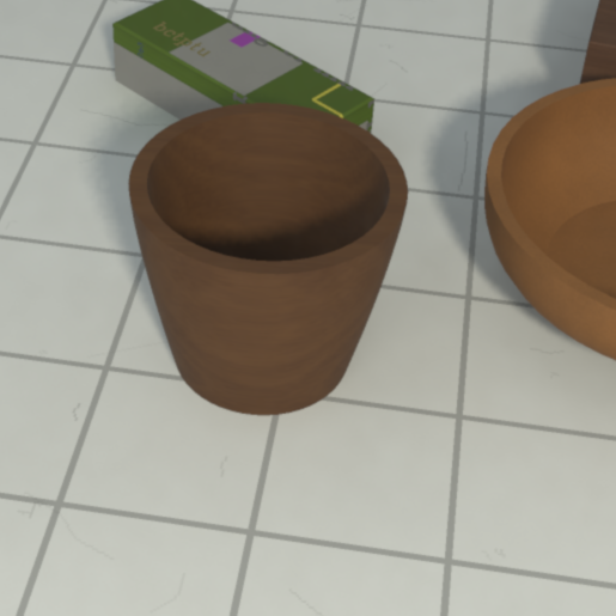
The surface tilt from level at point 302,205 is 80°.
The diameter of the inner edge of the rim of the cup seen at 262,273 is 62 millimeters.
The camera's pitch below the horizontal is 43°.
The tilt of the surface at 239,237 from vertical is 11°.
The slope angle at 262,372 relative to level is 78°.
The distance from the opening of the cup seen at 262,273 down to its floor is 57 millimeters.
